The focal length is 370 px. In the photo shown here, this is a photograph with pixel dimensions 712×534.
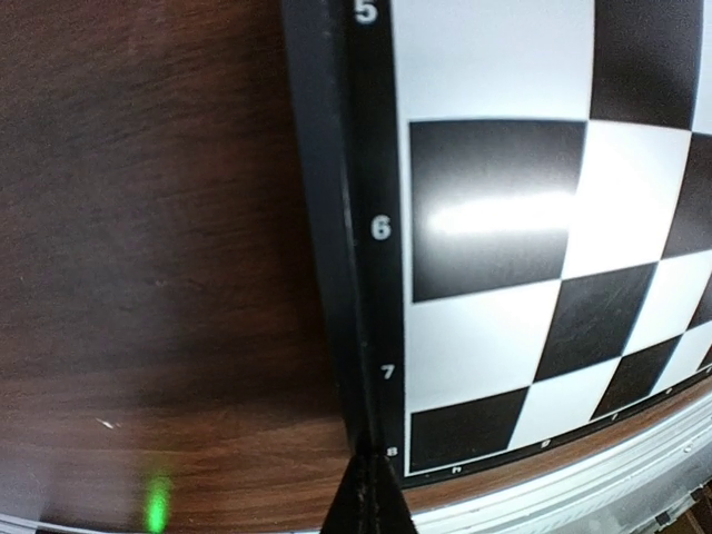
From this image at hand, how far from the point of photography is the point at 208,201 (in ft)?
0.21

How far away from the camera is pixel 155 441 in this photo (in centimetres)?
10.1

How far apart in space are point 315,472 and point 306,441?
21 mm

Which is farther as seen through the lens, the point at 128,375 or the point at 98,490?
the point at 98,490

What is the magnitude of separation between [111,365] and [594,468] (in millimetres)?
247

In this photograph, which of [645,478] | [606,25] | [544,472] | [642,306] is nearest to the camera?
[606,25]

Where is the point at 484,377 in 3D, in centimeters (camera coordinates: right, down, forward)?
(2.7, 2.3, 8.0)

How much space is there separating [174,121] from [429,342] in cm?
6.3

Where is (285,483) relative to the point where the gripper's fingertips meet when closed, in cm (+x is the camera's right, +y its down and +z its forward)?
(-3.1, 2.3, 3.0)

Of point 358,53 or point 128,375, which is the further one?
point 128,375

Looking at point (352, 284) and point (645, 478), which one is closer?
point (352, 284)

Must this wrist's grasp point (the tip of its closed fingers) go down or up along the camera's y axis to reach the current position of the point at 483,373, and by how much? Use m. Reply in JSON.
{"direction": "up", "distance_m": 0.032}

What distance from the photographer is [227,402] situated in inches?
3.72

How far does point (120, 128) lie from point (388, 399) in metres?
0.08

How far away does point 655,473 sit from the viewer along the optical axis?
0.24 metres

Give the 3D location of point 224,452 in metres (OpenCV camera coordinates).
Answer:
(-0.046, 0.057, 0.108)

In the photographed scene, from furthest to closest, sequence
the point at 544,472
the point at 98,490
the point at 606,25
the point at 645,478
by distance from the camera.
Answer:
the point at 645,478, the point at 544,472, the point at 98,490, the point at 606,25

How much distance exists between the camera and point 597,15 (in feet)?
0.13

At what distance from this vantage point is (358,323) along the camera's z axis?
66mm

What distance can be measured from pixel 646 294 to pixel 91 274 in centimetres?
13.1

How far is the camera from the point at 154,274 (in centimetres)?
7.1

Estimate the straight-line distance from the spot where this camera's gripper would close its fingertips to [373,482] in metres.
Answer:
0.02

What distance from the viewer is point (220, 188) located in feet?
0.21

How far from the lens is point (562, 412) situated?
96 mm

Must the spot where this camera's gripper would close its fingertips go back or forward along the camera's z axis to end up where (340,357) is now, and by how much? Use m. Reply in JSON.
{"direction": "back", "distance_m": 0.022}

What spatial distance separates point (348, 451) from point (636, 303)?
9.8 centimetres

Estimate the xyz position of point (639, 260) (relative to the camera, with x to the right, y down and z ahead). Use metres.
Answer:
(0.062, -0.004, 0.069)
